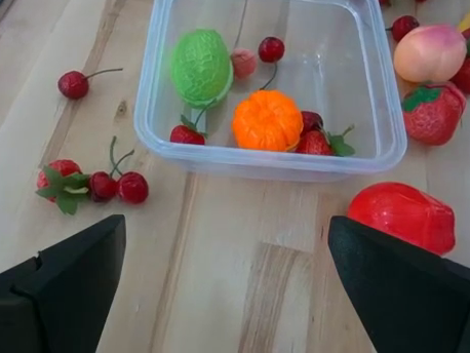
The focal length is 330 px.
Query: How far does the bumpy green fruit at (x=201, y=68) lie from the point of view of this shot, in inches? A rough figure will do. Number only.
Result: 10
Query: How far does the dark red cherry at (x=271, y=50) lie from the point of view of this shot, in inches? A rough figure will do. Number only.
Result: 11
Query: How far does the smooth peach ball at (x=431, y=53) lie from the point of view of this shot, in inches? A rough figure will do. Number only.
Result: 11
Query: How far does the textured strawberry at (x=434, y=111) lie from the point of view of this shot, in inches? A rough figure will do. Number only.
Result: 10
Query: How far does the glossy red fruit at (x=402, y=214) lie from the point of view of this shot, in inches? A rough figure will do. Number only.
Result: 8
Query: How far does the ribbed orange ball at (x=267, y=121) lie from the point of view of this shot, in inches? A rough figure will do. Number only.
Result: 9
